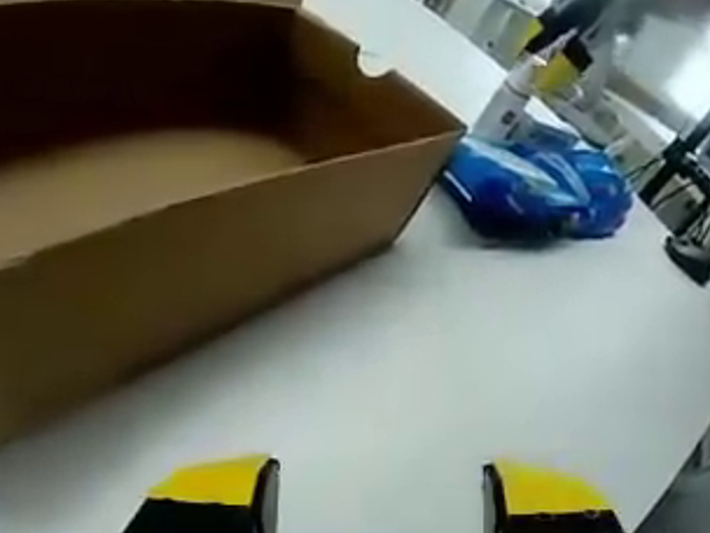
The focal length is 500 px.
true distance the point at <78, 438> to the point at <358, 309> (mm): 157
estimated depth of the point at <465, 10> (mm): 3515
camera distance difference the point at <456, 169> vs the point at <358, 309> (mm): 92
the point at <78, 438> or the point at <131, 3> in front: point at <78, 438>
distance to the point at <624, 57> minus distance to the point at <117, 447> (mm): 3439
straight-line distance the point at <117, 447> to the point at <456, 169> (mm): 291
